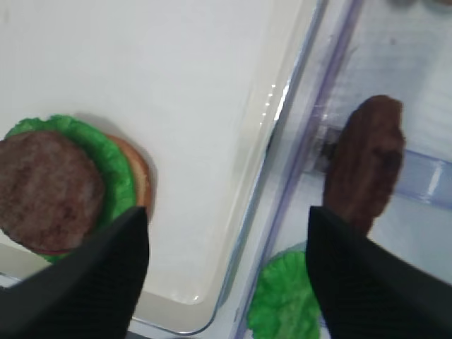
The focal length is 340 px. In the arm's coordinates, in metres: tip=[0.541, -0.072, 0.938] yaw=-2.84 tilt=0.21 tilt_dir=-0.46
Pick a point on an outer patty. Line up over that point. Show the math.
Outer patty: pixel (52, 188)
Spot straight below the gripper: (256, 147)
Offset right in the picture ≈ -0.142 m
Offset up in the picture ≈ -0.027 m
Picture right, in the arm's axes = (cos(yaw), sin(yaw)) = (cos(-2.84), sin(-2.84)) = (-0.955, -0.297)
Picture up, in the arm's axes = (-sin(yaw), cos(yaw)) = (0.297, -0.955)
Move = offset right * picture right + offset up * picture up = -0.142 * (-0.955, -0.297) + (-0.027) * (0.297, -0.955) = (0.128, 0.068) m
New position = tip + move = (0.541, -0.072) + (0.128, 0.068) = (0.669, -0.004) m
Distance to move = sqrt(0.128^2 + 0.068^2) = 0.145 m
Lined up to begin with (within 0.02 m)? 0.145 >= 0.02, so no
